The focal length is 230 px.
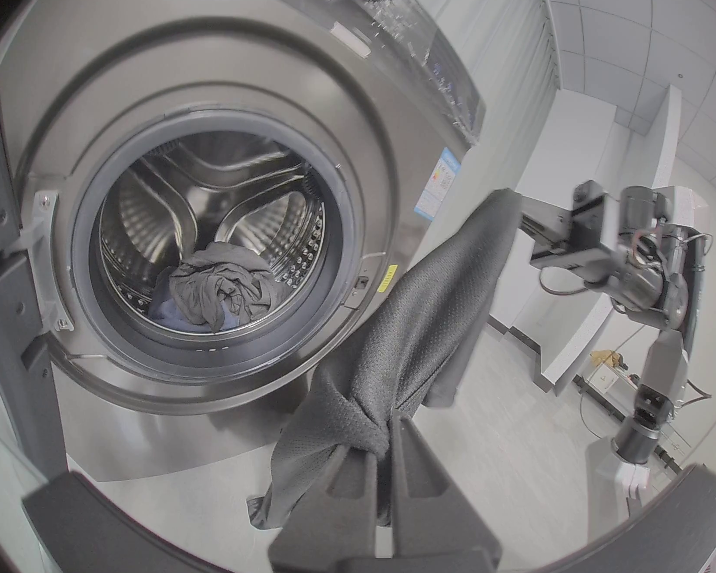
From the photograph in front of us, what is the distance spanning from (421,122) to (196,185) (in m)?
0.404

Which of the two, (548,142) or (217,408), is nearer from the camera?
(217,408)

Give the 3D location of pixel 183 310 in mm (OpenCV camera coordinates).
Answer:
(-288, 38, 322)

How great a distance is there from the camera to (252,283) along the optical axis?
375 millimetres

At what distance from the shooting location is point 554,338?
159.2 cm

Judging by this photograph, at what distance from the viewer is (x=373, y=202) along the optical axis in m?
0.293

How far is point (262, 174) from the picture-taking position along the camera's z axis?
17.34 inches

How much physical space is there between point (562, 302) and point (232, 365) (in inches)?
109.06

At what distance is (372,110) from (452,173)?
198 millimetres

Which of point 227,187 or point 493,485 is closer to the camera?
point 227,187

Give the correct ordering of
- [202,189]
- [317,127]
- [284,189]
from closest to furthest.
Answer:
[317,127]
[202,189]
[284,189]

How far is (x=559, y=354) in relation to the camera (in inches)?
48.15

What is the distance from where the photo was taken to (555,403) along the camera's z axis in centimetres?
118.0

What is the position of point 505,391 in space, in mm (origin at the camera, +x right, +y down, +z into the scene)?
(881, 637, 1107)

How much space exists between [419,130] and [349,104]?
0.106 meters

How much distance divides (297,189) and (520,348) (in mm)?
2486

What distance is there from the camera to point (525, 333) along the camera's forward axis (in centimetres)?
211.0

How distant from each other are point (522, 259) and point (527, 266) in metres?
0.091

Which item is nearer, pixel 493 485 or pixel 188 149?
pixel 188 149

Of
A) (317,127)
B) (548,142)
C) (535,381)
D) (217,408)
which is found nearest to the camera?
(317,127)

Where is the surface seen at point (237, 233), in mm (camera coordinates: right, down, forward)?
(-271, -118, 474)

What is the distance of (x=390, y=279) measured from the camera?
0.396 m

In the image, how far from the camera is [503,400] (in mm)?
1019
